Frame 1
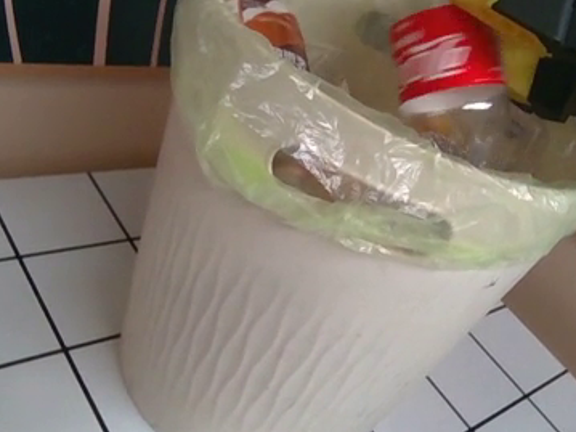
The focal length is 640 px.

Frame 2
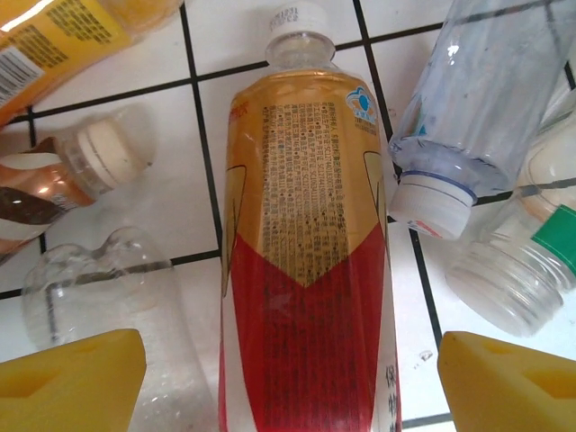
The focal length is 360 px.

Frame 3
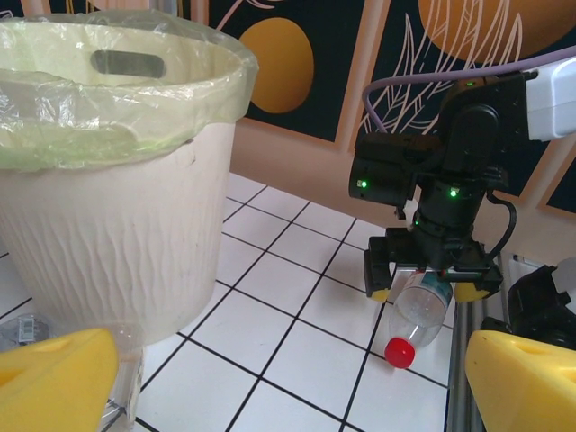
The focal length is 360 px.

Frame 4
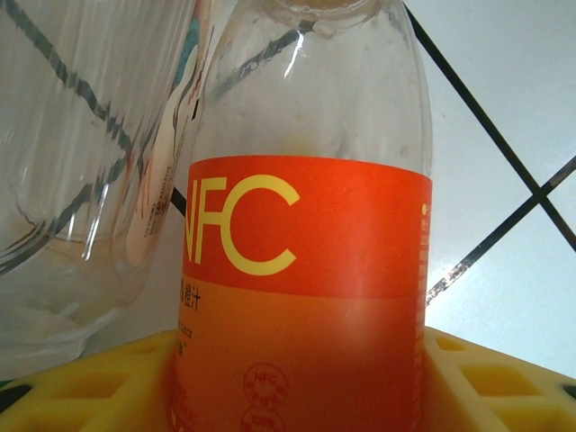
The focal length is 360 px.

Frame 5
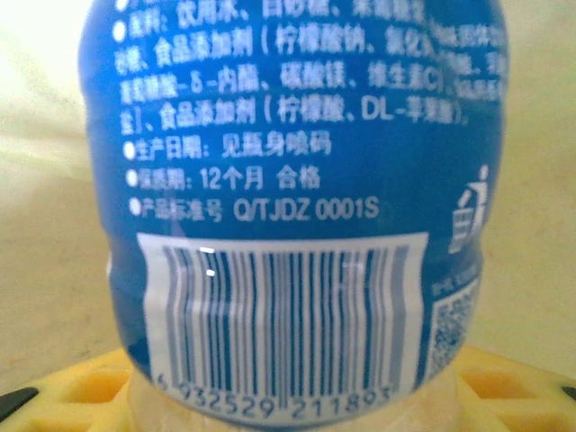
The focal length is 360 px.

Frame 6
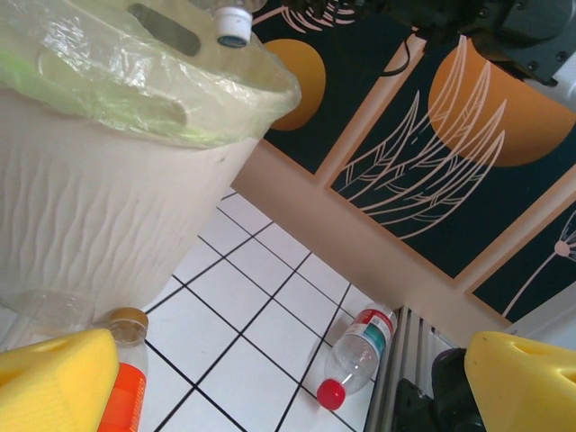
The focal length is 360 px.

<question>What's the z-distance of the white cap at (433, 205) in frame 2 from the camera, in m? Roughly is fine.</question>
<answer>Approximately 0.14 meters</answer>
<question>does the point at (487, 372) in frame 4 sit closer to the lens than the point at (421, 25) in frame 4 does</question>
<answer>Yes</answer>
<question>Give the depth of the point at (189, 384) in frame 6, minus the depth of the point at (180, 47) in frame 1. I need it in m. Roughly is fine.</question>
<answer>0.09 meters</answer>
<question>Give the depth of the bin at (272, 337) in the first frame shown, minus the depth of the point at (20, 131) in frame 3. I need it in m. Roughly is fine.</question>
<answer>0.11 meters</answer>
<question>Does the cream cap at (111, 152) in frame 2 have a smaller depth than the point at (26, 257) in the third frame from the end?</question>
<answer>No</answer>
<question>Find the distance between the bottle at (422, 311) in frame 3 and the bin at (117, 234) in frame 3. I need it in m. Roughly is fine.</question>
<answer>Approximately 0.36 meters</answer>
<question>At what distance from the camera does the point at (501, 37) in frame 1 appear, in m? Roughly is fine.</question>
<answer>Approximately 0.36 meters</answer>
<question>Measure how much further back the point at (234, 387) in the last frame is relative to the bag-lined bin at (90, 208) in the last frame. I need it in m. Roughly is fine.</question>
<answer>Approximately 0.13 meters</answer>
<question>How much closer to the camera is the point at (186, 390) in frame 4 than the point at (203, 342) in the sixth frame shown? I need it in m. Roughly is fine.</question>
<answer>0.36 meters</answer>
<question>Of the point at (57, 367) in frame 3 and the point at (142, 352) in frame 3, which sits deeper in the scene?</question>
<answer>The point at (142, 352) in frame 3</answer>
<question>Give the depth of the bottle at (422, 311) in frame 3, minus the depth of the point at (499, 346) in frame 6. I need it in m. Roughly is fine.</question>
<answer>0.37 meters</answer>
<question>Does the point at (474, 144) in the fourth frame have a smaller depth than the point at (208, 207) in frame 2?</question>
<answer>Yes</answer>
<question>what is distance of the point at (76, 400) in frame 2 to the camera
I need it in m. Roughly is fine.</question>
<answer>Approximately 0.07 meters</answer>
